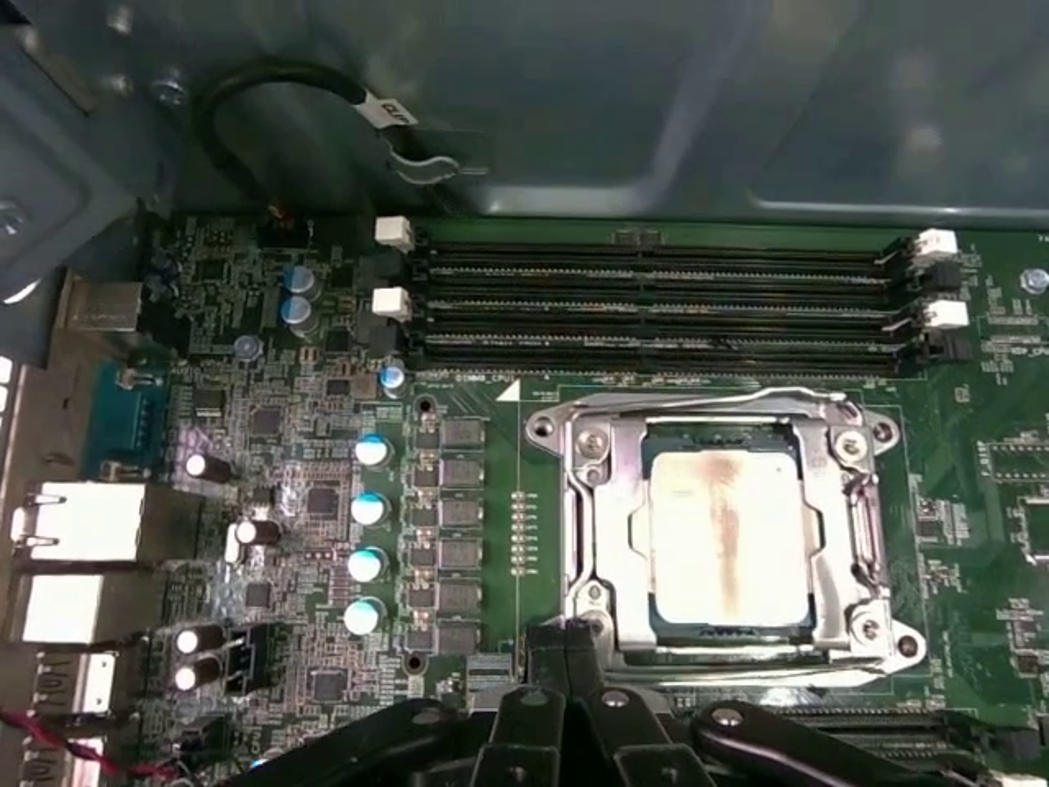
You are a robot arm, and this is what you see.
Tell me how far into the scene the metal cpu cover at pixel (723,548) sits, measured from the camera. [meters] I'd say 0.163 meters.
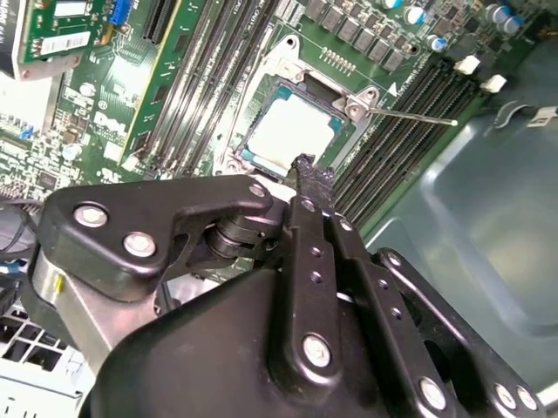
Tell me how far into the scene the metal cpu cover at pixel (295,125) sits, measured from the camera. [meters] I'd say 0.208 meters.
